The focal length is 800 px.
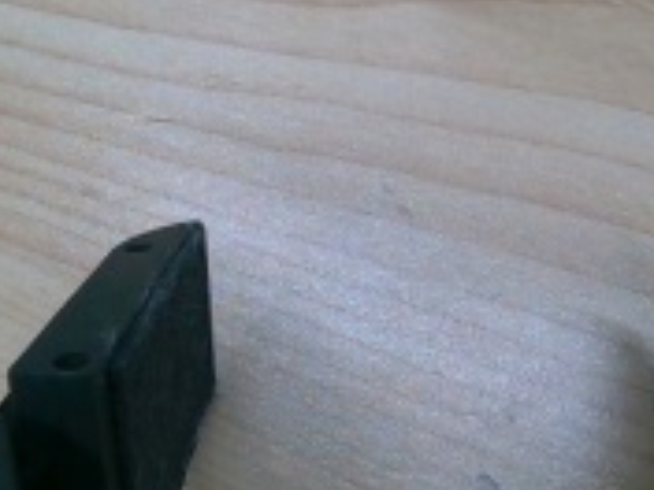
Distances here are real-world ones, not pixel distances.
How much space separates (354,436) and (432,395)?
12 millimetres

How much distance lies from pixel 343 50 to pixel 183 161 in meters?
0.033

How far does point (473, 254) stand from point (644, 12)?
0.191ft

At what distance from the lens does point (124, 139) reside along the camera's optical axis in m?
0.127

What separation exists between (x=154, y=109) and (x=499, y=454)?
0.247 feet

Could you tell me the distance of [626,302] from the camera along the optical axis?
0.359 feet

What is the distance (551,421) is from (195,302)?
0.159 feet

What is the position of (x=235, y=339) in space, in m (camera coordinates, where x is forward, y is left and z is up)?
(0.109, 0.012, -0.013)

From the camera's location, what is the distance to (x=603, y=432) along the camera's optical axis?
0.330 feet

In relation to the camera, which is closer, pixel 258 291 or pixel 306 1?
pixel 258 291

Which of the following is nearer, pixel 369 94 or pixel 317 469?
pixel 317 469

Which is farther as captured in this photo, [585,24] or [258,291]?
[585,24]

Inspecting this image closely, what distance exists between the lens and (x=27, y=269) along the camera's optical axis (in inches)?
4.57

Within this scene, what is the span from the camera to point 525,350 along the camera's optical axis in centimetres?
10.7

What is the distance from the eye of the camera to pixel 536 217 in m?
0.117

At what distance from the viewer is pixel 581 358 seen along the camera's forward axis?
106 millimetres

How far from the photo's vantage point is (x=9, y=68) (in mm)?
135

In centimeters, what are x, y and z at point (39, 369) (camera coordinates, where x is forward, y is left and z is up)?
(6.4, 2.3, -1.0)

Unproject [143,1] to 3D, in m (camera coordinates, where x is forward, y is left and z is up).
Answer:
(0.142, 0.032, 0.042)

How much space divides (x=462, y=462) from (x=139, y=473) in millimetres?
46

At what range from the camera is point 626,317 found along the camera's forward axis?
0.108m
